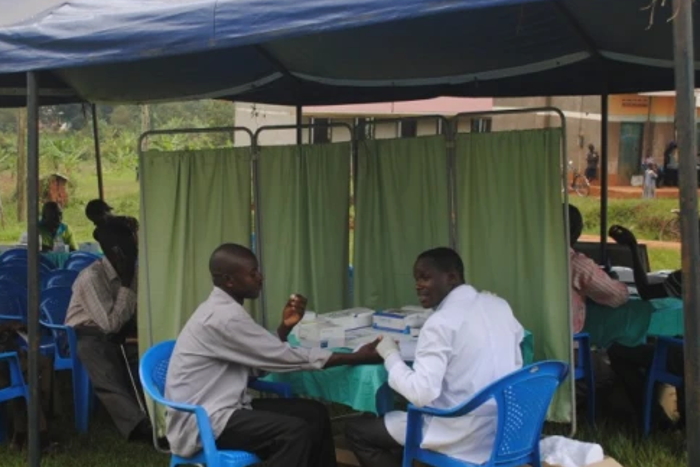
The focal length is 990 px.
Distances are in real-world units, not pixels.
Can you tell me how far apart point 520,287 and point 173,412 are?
6.48 feet

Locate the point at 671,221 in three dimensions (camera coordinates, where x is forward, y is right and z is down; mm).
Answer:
(19931, 6233, -229)

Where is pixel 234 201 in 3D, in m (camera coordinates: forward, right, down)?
(5.72, -0.67, -0.19)

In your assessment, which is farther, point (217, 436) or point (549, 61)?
point (549, 61)

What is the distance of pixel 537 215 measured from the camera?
16.9 feet

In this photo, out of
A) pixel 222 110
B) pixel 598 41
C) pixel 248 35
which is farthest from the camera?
pixel 222 110

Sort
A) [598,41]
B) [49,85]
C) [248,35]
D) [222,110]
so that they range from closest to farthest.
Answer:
1. [248,35]
2. [598,41]
3. [49,85]
4. [222,110]

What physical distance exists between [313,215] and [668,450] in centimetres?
236

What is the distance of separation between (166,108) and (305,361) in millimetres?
49701

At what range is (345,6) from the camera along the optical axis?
370 cm

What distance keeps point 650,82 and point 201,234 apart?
4.20 metres

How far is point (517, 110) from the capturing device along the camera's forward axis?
5.19 metres

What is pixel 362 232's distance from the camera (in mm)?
6000

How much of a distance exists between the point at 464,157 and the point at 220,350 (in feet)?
6.37

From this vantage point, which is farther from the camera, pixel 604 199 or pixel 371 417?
pixel 604 199

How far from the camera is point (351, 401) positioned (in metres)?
4.58

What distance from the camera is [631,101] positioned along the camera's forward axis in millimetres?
31738

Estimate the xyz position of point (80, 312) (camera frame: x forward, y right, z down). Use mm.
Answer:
(5661, -1569, 457)

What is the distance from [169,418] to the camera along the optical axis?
14.2 ft

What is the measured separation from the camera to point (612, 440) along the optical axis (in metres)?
5.55

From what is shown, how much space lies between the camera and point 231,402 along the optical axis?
14.1 feet

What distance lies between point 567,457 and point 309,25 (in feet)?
7.34
